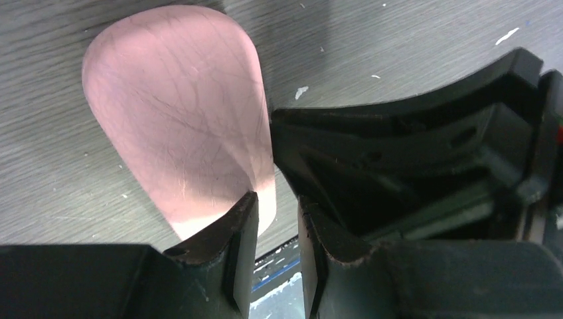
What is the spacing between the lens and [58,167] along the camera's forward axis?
126 millimetres

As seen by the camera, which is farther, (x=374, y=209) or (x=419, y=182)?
(x=374, y=209)

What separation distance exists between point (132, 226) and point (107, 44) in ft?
0.40

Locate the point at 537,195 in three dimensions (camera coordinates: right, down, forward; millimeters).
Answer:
(61, 8, 68)

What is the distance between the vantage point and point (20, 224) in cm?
13.5

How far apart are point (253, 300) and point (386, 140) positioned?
0.34 meters

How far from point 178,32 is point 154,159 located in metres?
0.05

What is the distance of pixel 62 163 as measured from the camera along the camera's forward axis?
0.13 m

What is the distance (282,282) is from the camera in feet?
1.29

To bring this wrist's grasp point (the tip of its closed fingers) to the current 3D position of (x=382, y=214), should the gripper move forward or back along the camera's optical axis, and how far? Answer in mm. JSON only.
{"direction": "back", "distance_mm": 33}

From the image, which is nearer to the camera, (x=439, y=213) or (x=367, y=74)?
(x=439, y=213)

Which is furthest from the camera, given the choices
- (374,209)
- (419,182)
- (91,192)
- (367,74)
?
(367,74)

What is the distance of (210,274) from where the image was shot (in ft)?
0.17

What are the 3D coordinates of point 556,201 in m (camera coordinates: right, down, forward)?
(0.072, 0.010, 0.075)

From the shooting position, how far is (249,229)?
4.33 inches

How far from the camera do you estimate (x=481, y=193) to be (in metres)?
0.07

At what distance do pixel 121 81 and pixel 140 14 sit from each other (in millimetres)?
25

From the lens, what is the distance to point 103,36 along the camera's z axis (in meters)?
0.09

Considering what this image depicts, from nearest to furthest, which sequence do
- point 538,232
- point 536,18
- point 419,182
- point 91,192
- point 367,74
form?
point 538,232 → point 419,182 → point 91,192 → point 367,74 → point 536,18

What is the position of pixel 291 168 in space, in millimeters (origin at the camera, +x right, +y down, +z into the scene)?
(5, 4, 154)

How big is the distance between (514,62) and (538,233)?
2.22 inches

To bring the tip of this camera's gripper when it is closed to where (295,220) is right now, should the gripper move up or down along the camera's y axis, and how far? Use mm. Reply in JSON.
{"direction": "down", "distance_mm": 42}

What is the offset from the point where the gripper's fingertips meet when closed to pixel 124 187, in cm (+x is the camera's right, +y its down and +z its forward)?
(-8.2, -0.4, 0.3)

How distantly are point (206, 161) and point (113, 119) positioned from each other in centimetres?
4.0

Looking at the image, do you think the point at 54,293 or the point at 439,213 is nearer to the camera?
the point at 54,293

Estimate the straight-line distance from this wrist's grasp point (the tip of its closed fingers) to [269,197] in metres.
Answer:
0.009

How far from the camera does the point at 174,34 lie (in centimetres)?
9.3
